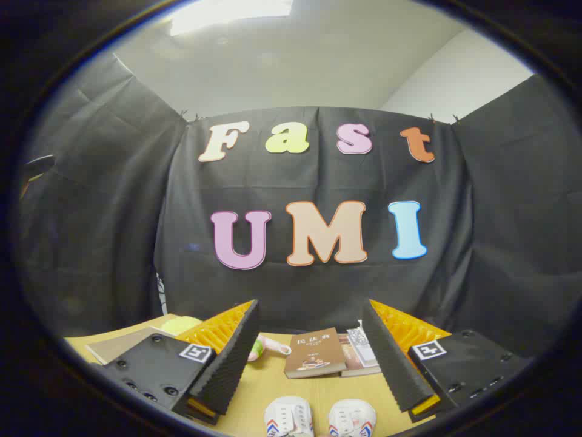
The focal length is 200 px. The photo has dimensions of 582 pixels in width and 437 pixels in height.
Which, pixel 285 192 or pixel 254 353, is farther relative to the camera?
pixel 285 192

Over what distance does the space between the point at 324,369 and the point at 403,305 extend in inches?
23.08

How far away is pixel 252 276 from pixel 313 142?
84.5cm

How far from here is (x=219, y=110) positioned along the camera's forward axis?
1.36 m

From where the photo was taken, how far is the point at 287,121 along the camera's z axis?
106.8 cm

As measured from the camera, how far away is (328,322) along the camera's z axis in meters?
0.81

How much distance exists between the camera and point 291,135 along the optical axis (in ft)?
3.37

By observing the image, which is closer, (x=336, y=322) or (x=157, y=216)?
(x=336, y=322)

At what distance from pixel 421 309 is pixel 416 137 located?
108.3 centimetres

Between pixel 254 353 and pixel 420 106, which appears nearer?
pixel 254 353

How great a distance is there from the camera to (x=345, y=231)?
0.89 meters

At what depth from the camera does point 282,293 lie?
0.86m

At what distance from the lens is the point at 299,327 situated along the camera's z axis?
0.82 metres

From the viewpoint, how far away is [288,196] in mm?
956

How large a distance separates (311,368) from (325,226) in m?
0.68

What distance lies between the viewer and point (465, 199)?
75.1 cm

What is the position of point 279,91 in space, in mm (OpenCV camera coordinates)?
(-142, -1244, 1381)

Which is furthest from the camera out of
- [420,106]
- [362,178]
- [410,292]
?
[420,106]

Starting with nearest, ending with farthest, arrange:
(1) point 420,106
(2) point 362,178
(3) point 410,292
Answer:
(3) point 410,292
(2) point 362,178
(1) point 420,106

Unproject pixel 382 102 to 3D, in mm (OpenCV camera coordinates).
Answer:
(868, -1373, 1529)

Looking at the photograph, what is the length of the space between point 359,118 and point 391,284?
42.35 inches

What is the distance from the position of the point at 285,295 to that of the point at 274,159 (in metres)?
0.78

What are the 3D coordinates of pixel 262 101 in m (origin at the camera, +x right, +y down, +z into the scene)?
(-0.272, -1.130, 1.402)
